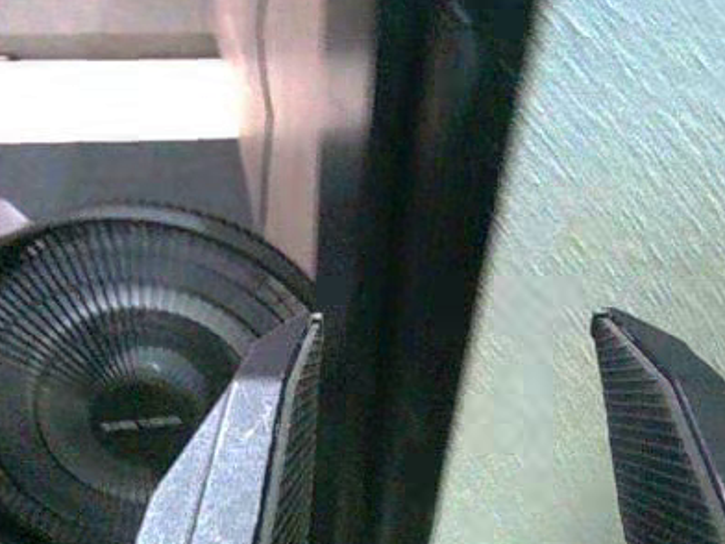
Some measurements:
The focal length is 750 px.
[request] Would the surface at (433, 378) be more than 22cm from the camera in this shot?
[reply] yes
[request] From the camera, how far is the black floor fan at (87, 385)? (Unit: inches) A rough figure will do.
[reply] 24in.
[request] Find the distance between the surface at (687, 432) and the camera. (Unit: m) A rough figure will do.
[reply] 0.08m or so.
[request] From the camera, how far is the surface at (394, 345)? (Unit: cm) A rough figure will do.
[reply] Roughly 31cm.
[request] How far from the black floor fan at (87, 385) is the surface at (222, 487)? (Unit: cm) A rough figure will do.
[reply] That's roughly 57cm.
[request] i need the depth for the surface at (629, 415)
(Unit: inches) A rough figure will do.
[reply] Its depth is about 4in.
